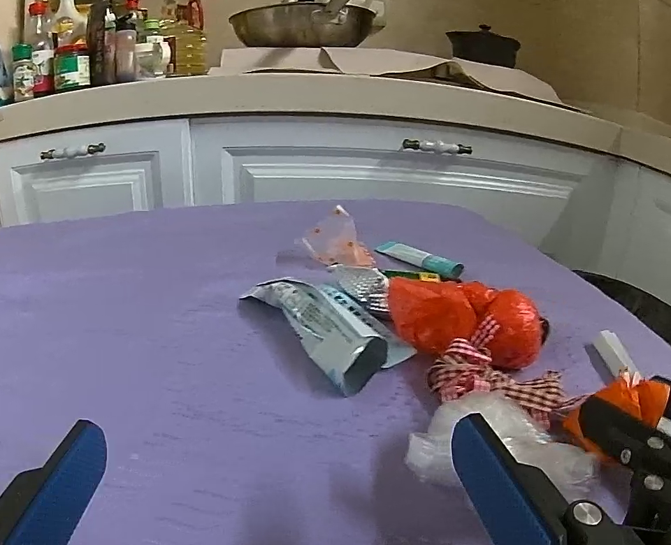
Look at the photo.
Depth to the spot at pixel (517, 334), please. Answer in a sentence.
From the viewpoint of this photo, the spot at pixel (517, 334) is 0.219 meters away.
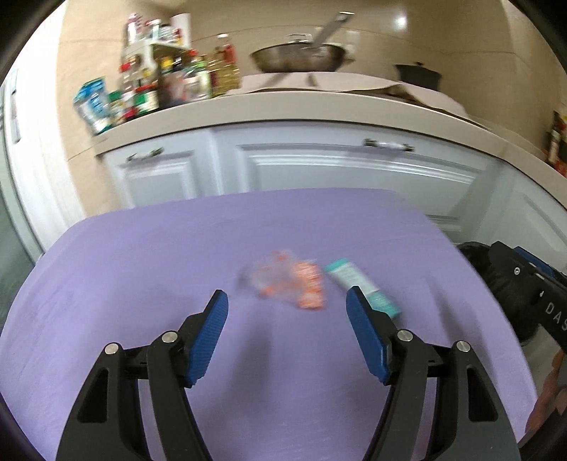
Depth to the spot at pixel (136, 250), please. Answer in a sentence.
From the viewpoint of this photo, the spot at pixel (136, 250) is 0.255 meters away.
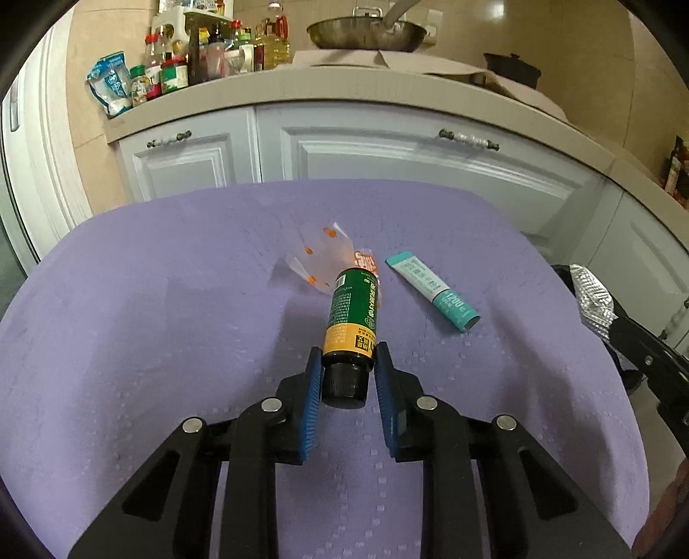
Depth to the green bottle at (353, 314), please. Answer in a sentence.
From the viewpoint of this photo, the green bottle at (353, 314) is 0.120 meters away.
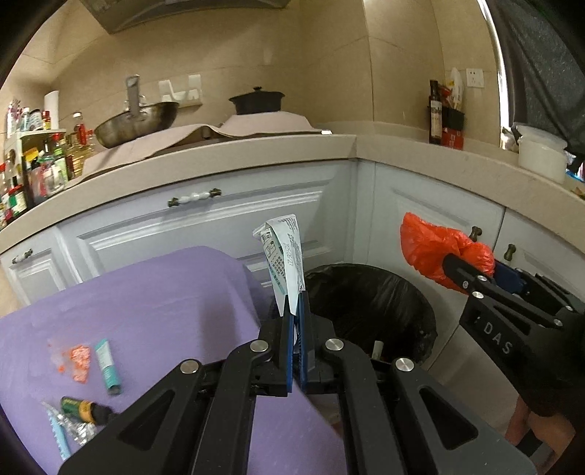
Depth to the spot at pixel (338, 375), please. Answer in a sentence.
From the viewpoint of this photo, the spot at pixel (338, 375) is 0.068 meters away.
